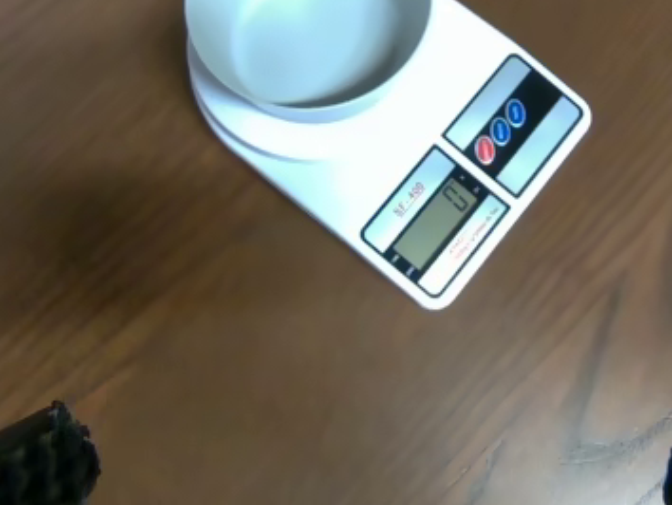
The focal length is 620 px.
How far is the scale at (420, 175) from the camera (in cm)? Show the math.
Real size ~ 15.1 cm
Edges: (298, 202), (458, 5)
Size in the image = sqrt((458 - 298)**2 + (202 - 5)**2) = 254 px
Depth = focal length * real size / size in the image = 620 * 15.1 / 254 = 36.9 cm
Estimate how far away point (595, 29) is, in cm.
38.7
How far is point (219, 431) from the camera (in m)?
0.332
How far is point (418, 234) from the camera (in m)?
0.338
